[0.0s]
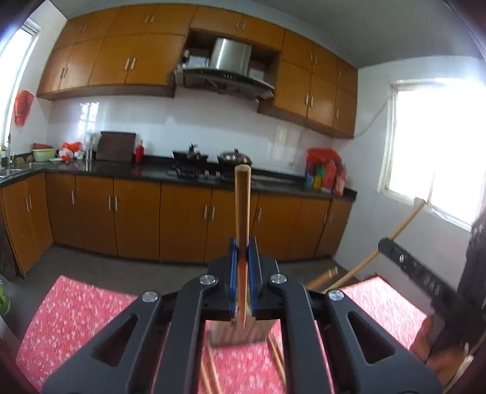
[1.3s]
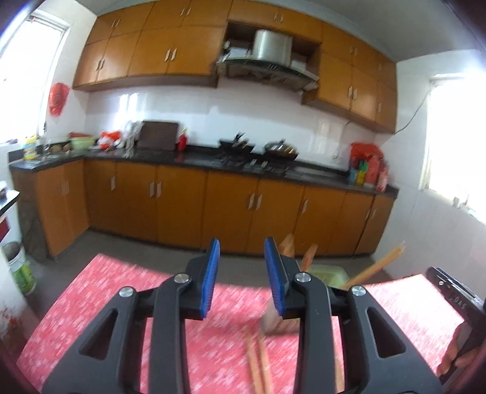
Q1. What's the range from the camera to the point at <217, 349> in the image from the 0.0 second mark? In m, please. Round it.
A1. ~0.30 metres.

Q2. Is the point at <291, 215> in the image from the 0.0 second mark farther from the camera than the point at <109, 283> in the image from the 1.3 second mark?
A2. Yes.

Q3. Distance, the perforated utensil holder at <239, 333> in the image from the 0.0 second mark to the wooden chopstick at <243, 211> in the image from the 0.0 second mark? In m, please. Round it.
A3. ~0.34 metres.

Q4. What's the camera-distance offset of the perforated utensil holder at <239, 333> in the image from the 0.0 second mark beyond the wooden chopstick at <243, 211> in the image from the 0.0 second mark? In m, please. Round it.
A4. ~0.21 metres.

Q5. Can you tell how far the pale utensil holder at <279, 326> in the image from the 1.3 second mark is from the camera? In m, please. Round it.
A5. ~0.29 metres.

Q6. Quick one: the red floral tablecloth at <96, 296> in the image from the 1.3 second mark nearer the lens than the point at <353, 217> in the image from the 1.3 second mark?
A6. Yes.

